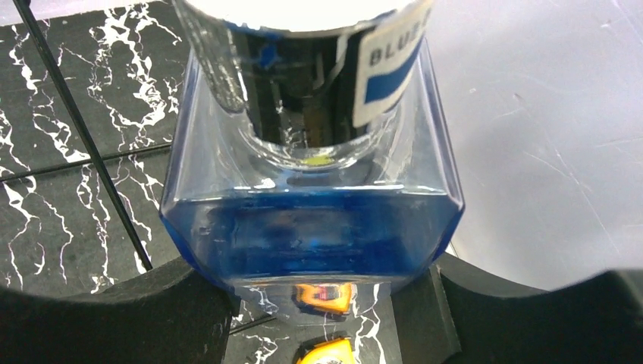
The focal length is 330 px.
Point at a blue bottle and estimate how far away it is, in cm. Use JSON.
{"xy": [313, 204], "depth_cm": 6.2}
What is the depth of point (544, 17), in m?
0.218
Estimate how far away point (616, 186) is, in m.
0.209
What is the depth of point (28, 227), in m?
0.295
